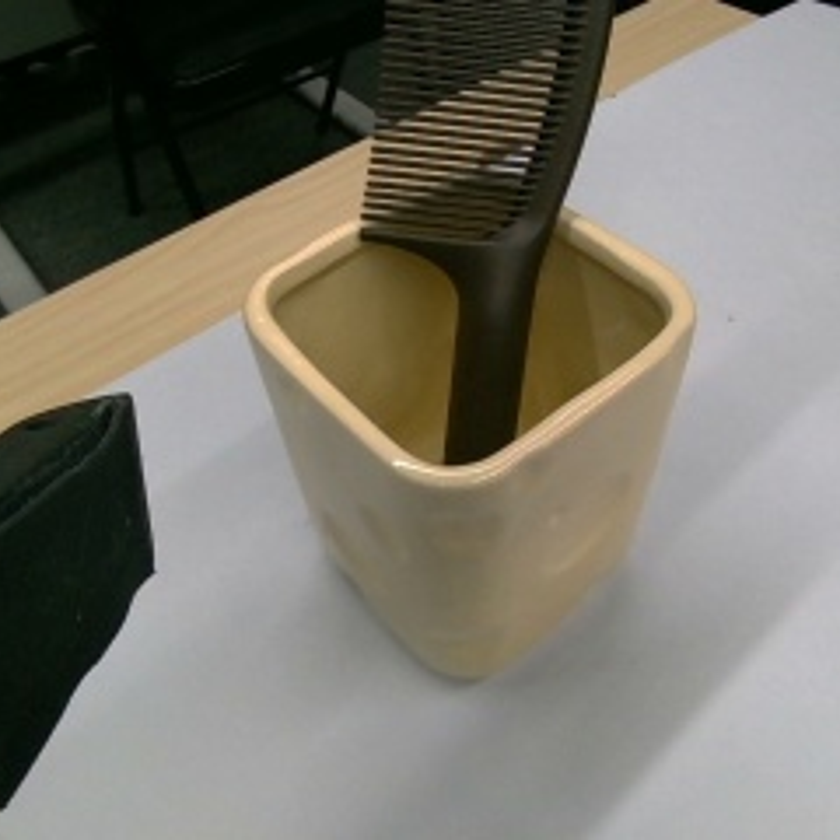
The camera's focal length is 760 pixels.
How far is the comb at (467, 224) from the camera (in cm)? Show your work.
Physical size ≈ 4.5 cm
Opposite edges: (365, 213), (546, 234)
Size in pixels = √((546 - 365)² + (234 - 213)²) = 182 px
Depth = focal length × physical size / size in pixels = 760 × 4.5 / 182 = 18.8 cm
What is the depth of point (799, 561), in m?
0.246
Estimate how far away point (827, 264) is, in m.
0.338
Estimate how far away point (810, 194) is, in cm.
36.9
